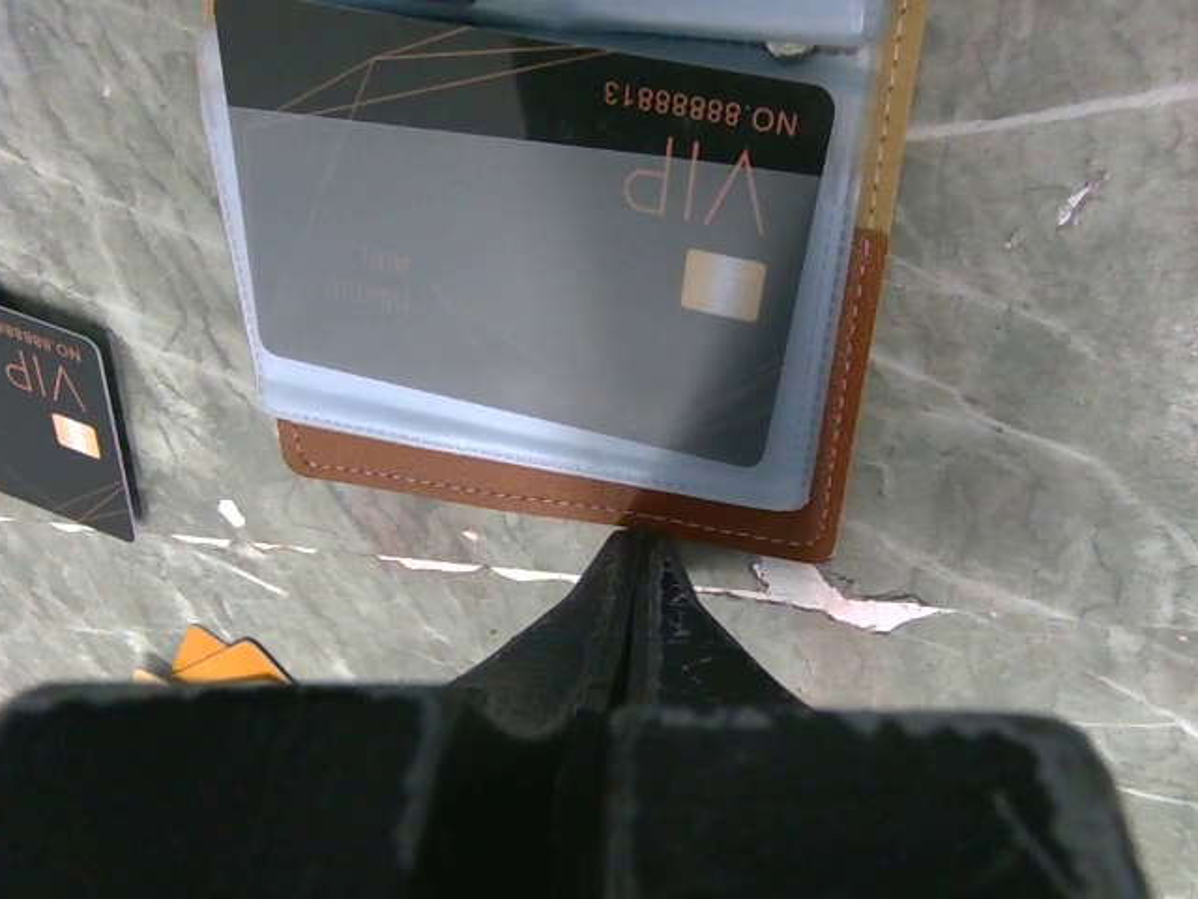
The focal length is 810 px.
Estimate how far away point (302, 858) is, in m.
0.030
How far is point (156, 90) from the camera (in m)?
0.133
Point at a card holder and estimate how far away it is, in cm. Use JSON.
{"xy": [772, 510], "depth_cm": 13.1}
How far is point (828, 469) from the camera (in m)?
0.129
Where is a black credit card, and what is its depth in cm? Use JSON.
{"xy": [530, 201], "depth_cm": 11.2}
